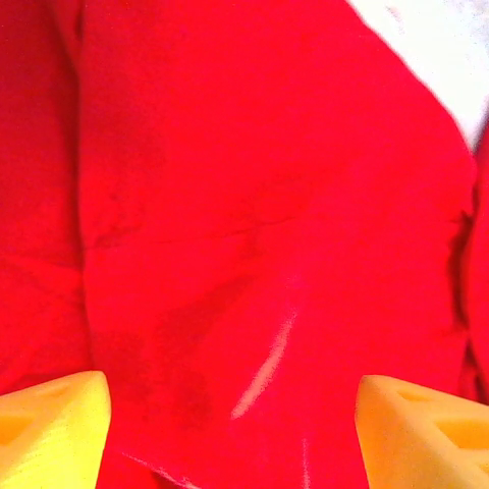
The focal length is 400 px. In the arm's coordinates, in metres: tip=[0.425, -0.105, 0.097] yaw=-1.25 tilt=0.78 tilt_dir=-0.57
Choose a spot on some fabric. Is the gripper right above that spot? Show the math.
Fabric: at (231, 409)
Going straight down, the gripper lands at: (114, 336)
Error right in the image ≈ 0.049 m
Error up in the image ≈ -0.036 m
Image right, in the arm's axes = (cos(yaw), sin(yaw)) = (cos(-1.25), sin(-1.25)) = (0.315, -0.949)
Image up, in the arm's axes = (-sin(yaw), cos(yaw)) = (0.949, 0.315)
Move = error right * image right + error up * image up = 0.049 * (0.315, -0.949) + (-0.036) * (0.949, 0.315) = (-0.019, -0.058) m
Goal = tip + move = (0.425, -0.105) + (-0.019, -0.058) = (0.406, -0.163) m
Distance to move = sqrt((-0.019)^2 + (-0.058)^2) = 0.061 m
Lined up (within 0.02 m)? 0.061 >= 0.02, so no
